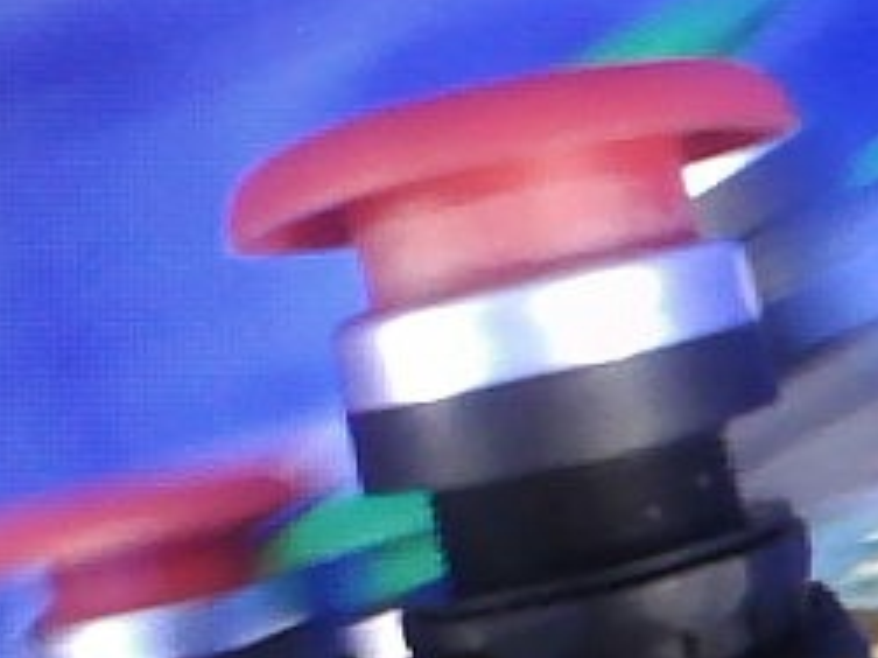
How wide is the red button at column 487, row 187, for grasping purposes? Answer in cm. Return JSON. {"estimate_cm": 1.2}
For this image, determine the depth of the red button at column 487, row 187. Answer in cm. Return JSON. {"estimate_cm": 11.3}
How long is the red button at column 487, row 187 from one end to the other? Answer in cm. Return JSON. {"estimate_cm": 4.0}
